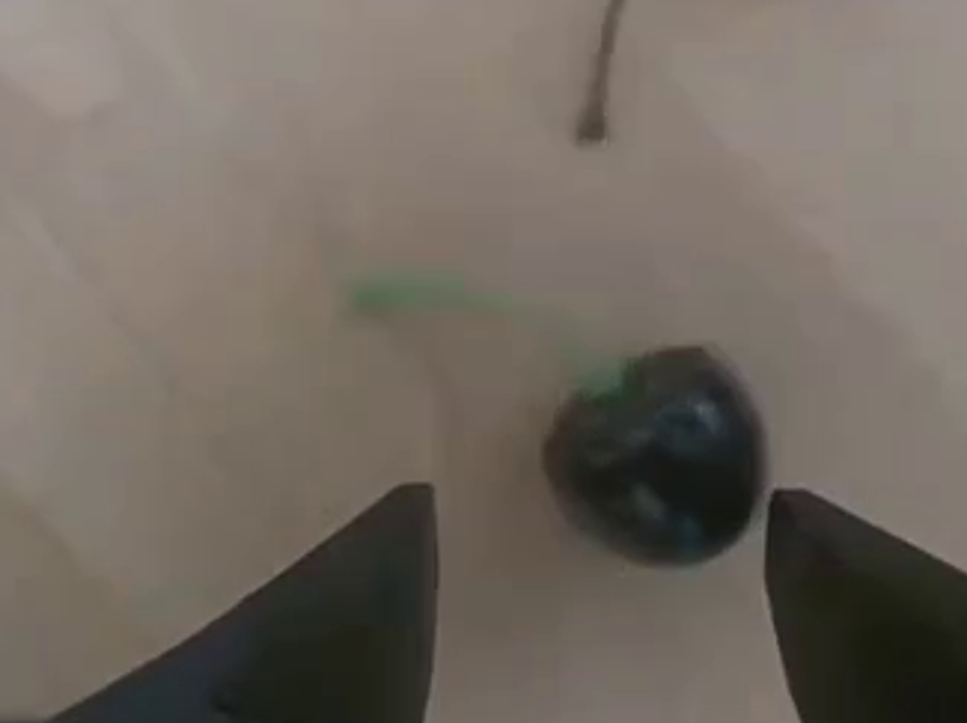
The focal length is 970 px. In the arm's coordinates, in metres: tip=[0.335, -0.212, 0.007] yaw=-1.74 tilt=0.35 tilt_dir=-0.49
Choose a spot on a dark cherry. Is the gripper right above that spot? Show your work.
Dark cherry: pixel (656, 453)
Where the gripper would land: (585, 545)
Error right in the picture ≈ 0.007 m
Error up in the picture ≈ 0.012 m
Picture right, in the arm's axes = (cos(yaw), sin(yaw)) = (cos(-1.74), sin(-1.74)) = (-0.168, -0.986)
Picture up, in the arm's axes = (-sin(yaw), cos(yaw)) = (0.986, -0.168)
Move = error right × picture right + error up × picture up = 0.007 × (-0.168, -0.986) + 0.012 × (0.986, -0.168) = (0.011, -0.009) m
Target = tip + move = (0.335, -0.212) + (0.011, -0.009) = (0.346, -0.221) m
Length of the move = √(0.011² + (-0.009)²) = 0.014 m
Lined up (within 0.02 m)? 0.014 < 0.02, so yes
